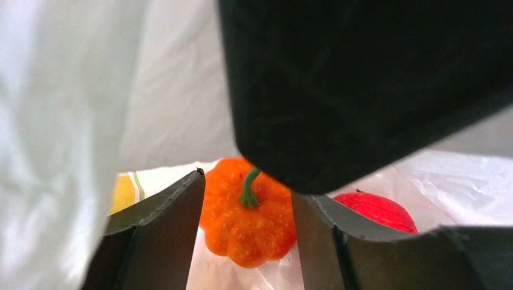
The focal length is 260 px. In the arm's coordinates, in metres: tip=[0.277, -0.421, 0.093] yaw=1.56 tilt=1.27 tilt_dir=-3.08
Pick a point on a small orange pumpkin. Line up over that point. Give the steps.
Small orange pumpkin: at (247, 232)
Spot straight below the gripper: (255, 188)
Offset right in the image ≈ -0.004 m
Offset up in the image ≈ -0.029 m
Image right, in the arm's axes = (cos(yaw), sin(yaw)) = (cos(1.56), sin(1.56)) = (0.011, 1.000)
Image up, in the arm's axes = (-sin(yaw), cos(yaw)) = (-1.000, 0.011)
Move = offset right × image right + offset up × image up = -0.004 × (0.011, 1.000) + (-0.029) × (-1.000, 0.011) = (0.029, -0.004) m
New position = tip + move = (0.277, -0.421) + (0.029, -0.004) = (0.306, -0.425) m
Length of the move = √(0.029² + (-0.004)²) = 0.029 m
Lined up before moving (within 0.02 m)? 0.029 ≥ 0.02, so no
